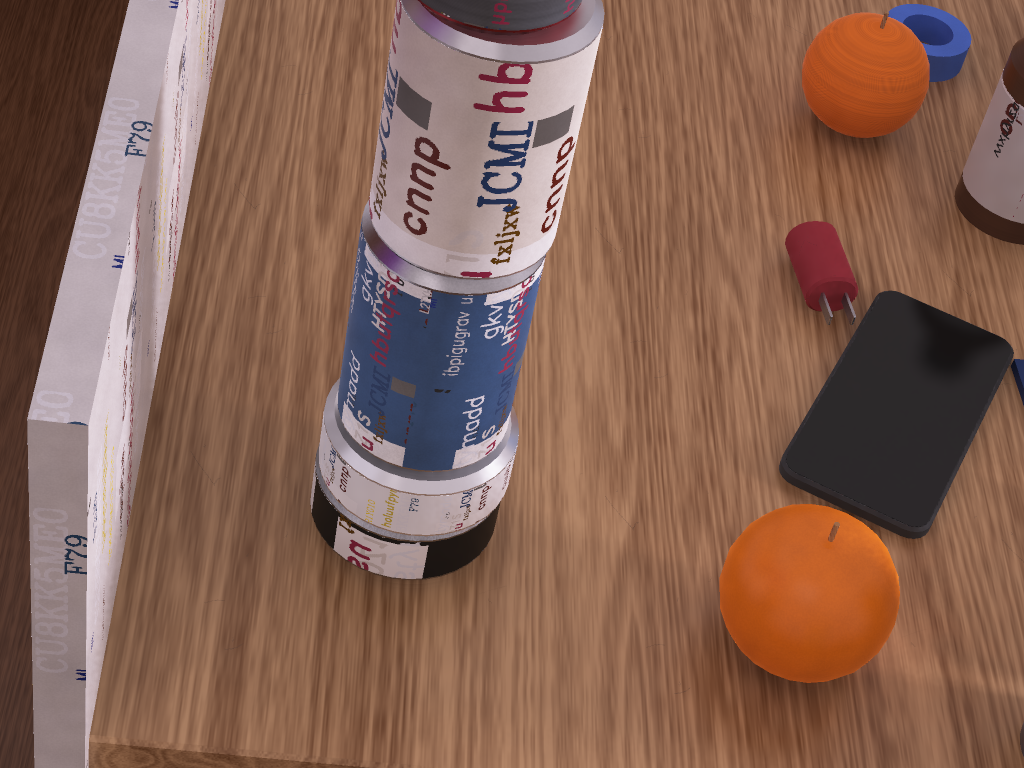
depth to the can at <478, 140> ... 714 millimetres.
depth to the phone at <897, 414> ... 1004 millimetres.
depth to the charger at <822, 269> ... 1050 millimetres.
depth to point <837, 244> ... 1067 millimetres.
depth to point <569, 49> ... 698 millimetres.
